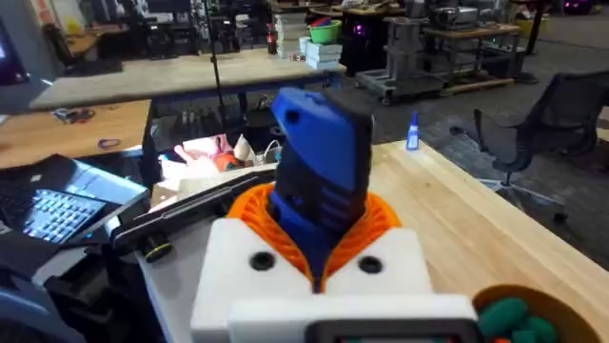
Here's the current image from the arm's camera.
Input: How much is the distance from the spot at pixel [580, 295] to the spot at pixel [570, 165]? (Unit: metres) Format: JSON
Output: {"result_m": 2.57}
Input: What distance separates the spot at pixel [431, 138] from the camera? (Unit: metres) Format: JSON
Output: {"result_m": 2.98}
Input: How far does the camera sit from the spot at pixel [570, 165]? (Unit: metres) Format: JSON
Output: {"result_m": 2.61}
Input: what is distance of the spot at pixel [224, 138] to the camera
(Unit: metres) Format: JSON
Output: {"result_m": 1.13}
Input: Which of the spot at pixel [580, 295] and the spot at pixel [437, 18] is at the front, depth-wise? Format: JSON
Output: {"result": "spot at pixel [580, 295]"}
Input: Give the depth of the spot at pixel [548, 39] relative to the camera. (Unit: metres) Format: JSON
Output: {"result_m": 5.55}
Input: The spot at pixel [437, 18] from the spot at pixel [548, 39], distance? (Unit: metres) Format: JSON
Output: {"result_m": 2.99}
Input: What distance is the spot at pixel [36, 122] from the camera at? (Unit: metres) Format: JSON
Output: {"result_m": 1.46}
